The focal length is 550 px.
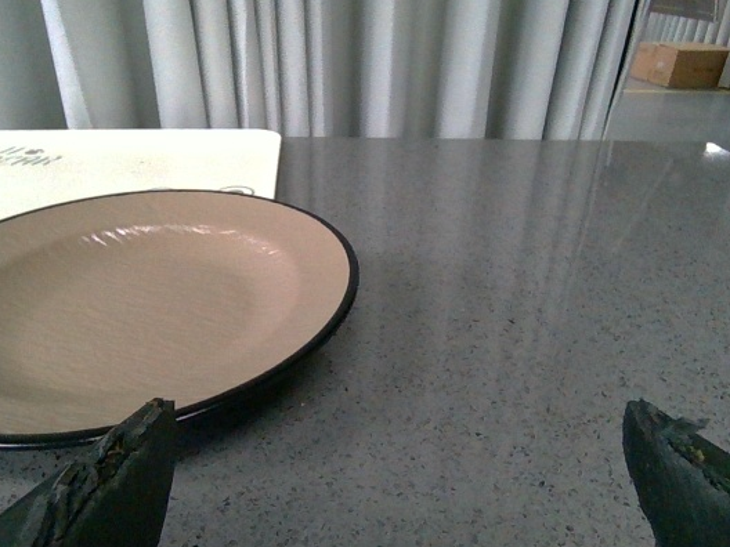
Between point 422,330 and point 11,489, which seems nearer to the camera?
point 11,489

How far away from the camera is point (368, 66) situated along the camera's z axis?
0.665 meters

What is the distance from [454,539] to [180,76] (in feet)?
1.967

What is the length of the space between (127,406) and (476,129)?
1.939 ft

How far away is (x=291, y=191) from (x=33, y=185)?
0.242 m

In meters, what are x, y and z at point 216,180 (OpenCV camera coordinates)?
(-0.143, -0.090, 0.527)

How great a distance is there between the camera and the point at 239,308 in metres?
0.294

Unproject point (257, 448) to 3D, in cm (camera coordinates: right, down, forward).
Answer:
(-4.6, 7.5, 23.1)

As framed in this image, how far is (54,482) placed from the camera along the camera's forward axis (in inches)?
2.84

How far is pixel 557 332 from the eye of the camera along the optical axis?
0.320 m

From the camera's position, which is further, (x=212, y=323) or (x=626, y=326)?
(x=626, y=326)

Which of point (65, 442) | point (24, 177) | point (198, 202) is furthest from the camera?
point (24, 177)

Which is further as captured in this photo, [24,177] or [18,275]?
[24,177]

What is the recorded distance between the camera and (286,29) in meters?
0.616

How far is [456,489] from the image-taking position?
8.49 inches

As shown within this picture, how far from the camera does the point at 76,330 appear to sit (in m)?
0.276

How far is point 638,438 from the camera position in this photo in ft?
0.314

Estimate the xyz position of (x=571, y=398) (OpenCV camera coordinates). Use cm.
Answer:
(10.0, 6.1, 26.9)

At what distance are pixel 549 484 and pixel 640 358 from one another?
116 mm

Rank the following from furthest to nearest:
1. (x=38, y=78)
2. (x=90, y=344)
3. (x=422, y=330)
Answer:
(x=38, y=78) → (x=422, y=330) → (x=90, y=344)

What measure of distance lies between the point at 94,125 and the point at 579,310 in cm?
59.3

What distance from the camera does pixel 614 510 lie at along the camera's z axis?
0.687ft

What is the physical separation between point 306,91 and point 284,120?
4.5cm
